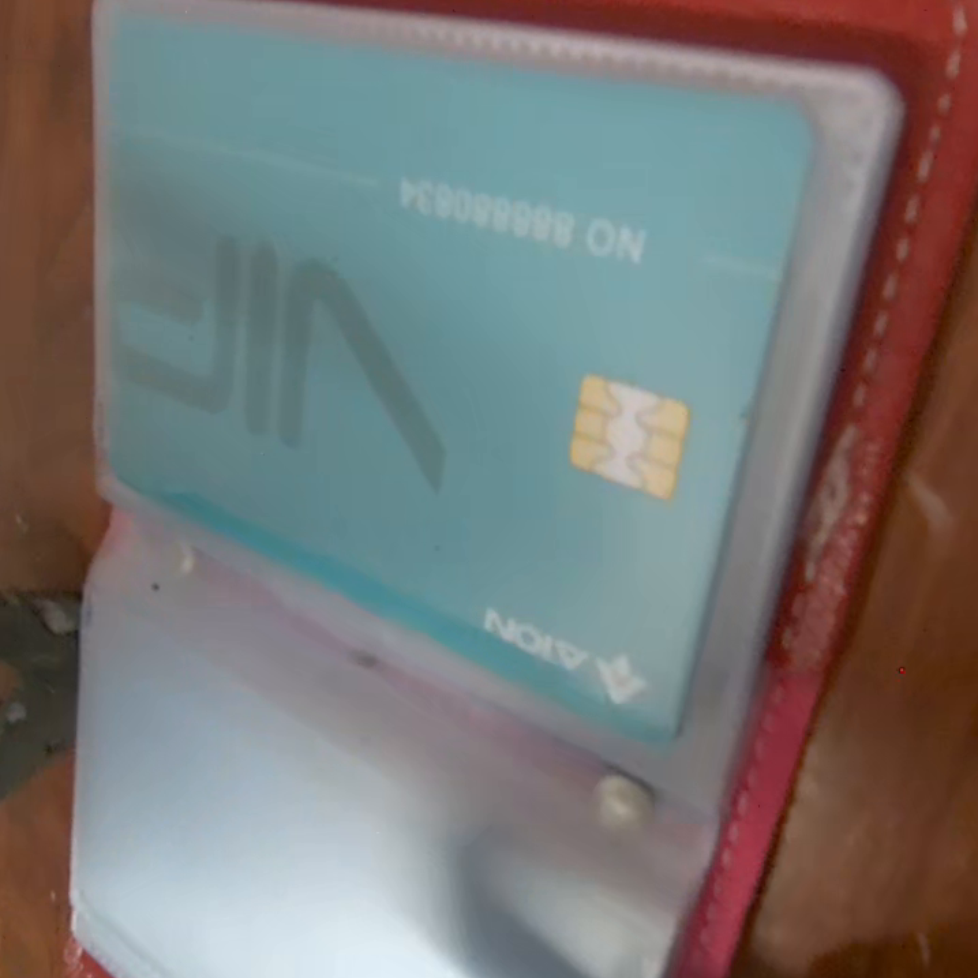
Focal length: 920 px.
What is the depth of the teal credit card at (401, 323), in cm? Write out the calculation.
Real size ≈ 5.7 cm
Endpoints: (339, 592), (469, 29)
Size in pixels = √((469 - 339)² + (592 - 29)²) = 578 px
Depth = focal length · real size / size in pixels = 920 · 5.7 / 578 = 9.1 cm
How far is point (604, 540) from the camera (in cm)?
8.7
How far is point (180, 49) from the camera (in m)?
0.104
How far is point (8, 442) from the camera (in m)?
0.154
